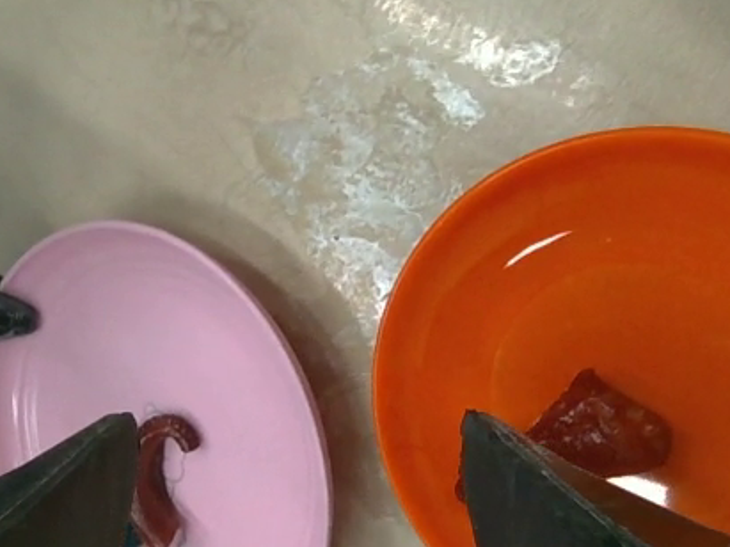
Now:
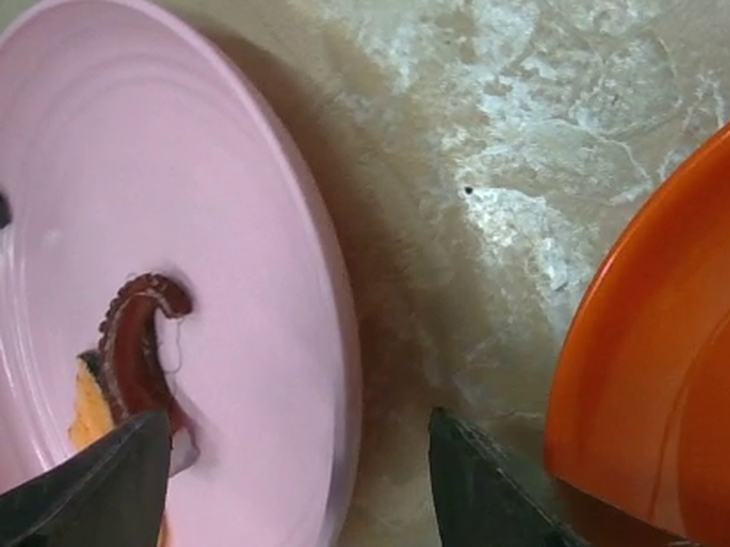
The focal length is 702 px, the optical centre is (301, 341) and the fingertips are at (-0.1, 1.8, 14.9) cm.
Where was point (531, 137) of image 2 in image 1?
[371, 208]
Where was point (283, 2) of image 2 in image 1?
[228, 121]
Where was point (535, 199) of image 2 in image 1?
[372, 243]
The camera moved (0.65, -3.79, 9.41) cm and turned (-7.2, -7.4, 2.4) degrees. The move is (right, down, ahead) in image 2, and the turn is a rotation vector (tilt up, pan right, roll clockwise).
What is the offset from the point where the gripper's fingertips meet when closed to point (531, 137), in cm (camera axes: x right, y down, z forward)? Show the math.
Match in image 1: (371, 208)
Lens distortion: small
With the camera's turn undone = (371, 208) rotated by (7.2, 7.4, -2.4) degrees = (460, 105)
Disparity in x = 460 - 531 = -71 px
Pixels from centre = 460 - 301 = 159 px
Depth = (focal length × move right - pixels from centre × move ahead) / disparity = (702 × 0.65 - 159 × 9.41) / (-71) = (456.3 - 1496.19) / (-71) = -1039.89 / (-71) = 14.6 cm
Right of the camera = (x - centre x) × depth / focal length = (531 - 301) × 14.6 / 702 = 4.8 cm
Down from the camera = (y - centre y) × depth / focal length = (137 - 341) × 14.6 / 702 = -4.2 cm
Offset = (right, down, depth) - fingertips = (4.8, -4.2, 14.6) - (-0.1, 1.8, 14.9) = (4.9, -6.0, -0.3) cm
If I closed now, would that point be between the fingertips? no
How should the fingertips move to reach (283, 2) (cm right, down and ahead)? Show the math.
Match in image 1: (228, 121)
Lens distortion: small
With the camera's turn undone = (228, 121) rotated by (7.2, 7.4, -2.4) degrees = (306, 23)
Disparity in x = 306 - 283 = 23 px
Pixels from centre = 306 - 301 = 5 px
Depth = (focal length × move right - pixels from centre × move ahead) / disparity = (702 × 0.65 - 5 × 9.41) / 23 = (456.3 - 47.05) / 23 = 409.25 / 23 = 17.8 cm
Right of the camera = (x - centre x) × depth / focal length = (283 - 301) × 17.8 / 702 = -0.5 cm
Down from the camera = (y - centre y) × depth / focal length = (2 - 341) × 17.8 / 702 = -8.6 cm
Offset = (right, down, depth) - fingertips = (-0.5, -8.6, 17.8) - (-0.1, 1.8, 14.9) = (-0.4, -10.4, 2.9) cm
If I closed now, would that point be between the fingertips? no
